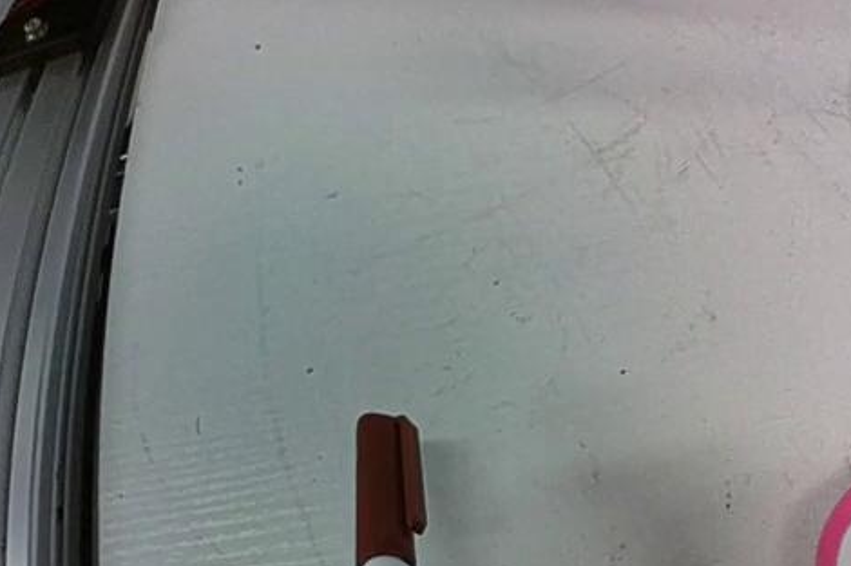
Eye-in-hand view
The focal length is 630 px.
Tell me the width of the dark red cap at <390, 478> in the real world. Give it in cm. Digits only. 1.3
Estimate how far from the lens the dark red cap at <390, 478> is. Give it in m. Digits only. 0.123
